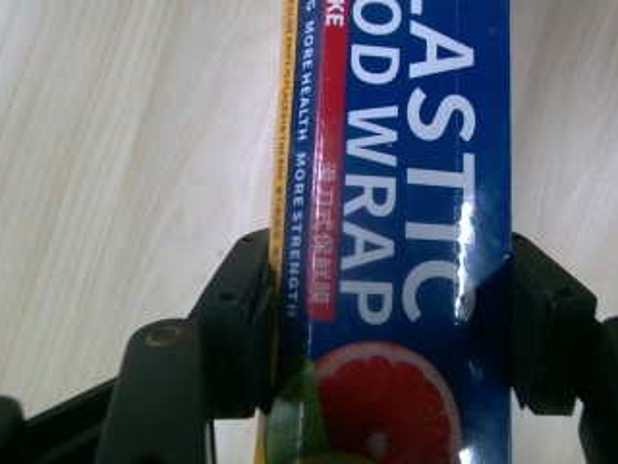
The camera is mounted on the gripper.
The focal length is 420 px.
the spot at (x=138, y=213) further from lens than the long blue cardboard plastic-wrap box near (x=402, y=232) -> yes
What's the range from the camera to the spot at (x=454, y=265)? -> ~8.0 cm
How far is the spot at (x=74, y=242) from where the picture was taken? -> ~22.1 cm
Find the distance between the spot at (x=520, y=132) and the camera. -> ~21.2 cm
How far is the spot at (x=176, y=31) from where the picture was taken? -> ~21.8 cm
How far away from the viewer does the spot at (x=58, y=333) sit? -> ~22.2 cm
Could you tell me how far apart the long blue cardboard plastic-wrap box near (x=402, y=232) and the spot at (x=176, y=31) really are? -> ~19.1 cm
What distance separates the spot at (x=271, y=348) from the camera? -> ~8.2 cm
